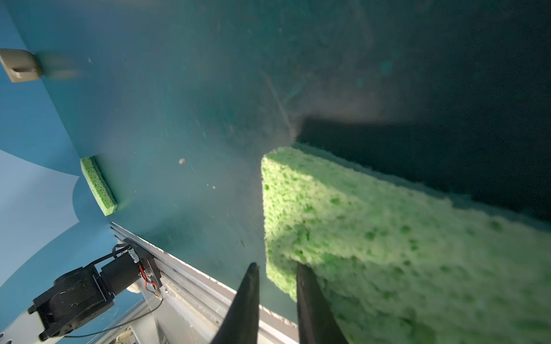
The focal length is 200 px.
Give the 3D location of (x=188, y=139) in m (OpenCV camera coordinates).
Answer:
(-0.067, -0.024, 0.152)

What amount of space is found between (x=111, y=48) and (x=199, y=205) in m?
0.159

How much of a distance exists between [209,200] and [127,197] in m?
0.282

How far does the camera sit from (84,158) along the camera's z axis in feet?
1.389

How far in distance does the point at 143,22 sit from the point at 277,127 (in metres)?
0.124

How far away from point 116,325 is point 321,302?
92.4cm

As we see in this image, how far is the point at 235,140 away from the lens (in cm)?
11.9

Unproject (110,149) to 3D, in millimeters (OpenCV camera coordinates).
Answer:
(-264, -34, 314)

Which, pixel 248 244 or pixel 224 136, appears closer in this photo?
pixel 224 136

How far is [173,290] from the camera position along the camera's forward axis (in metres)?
0.364

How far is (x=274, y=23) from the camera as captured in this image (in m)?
0.077

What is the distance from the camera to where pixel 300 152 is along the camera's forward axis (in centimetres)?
8.3

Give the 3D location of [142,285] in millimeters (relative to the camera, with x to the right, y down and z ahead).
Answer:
(-327, 260, 508)

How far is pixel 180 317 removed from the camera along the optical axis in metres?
0.414

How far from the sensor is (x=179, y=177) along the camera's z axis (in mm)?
188

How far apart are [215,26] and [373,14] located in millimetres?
75

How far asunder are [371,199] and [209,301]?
27.6cm

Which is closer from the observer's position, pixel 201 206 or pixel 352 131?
pixel 352 131

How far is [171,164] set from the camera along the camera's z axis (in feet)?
0.616

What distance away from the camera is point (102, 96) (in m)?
0.241

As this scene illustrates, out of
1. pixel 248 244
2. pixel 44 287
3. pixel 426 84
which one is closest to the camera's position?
pixel 426 84

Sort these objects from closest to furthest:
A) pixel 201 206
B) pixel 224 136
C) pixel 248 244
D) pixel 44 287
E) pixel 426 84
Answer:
pixel 426 84
pixel 224 136
pixel 248 244
pixel 201 206
pixel 44 287

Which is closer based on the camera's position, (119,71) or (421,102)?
(421,102)
